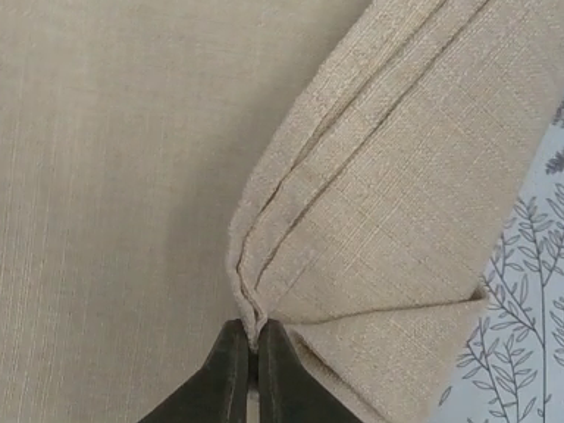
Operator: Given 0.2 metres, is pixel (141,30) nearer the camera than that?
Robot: Yes.
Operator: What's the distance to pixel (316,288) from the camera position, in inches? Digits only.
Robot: 6.3
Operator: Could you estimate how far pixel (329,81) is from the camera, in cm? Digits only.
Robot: 15.9
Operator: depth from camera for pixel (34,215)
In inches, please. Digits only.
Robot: 6.7
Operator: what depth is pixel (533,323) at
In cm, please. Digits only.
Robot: 19.1
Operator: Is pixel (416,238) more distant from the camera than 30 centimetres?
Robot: No.
